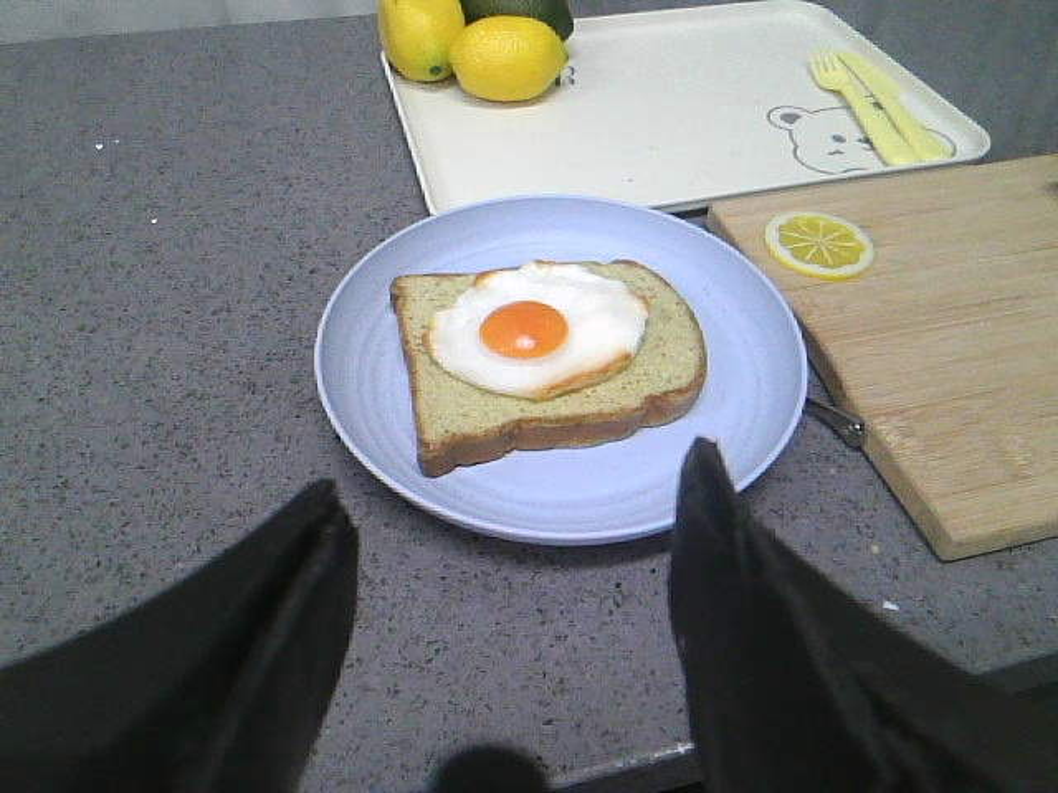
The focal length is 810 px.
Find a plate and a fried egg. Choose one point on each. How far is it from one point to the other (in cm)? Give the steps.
Plate: at (612, 491), depth ≈ 34.9 cm
Fried egg: at (541, 329), depth ≈ 37.2 cm
Gap across the image ≈ 7.7 cm
Depth gap = 37.2 - 34.9 = 2.3 cm
Straight-line distance = sqrt(gap across the image^2 + depth gap^2) = sqrt(7.7^2 + 2.3^2) = 8.0 cm
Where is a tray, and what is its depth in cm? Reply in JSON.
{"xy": [681, 108], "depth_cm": 58.9}
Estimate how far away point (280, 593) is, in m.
0.088
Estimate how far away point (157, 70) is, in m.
0.629
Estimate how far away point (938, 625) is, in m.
0.309
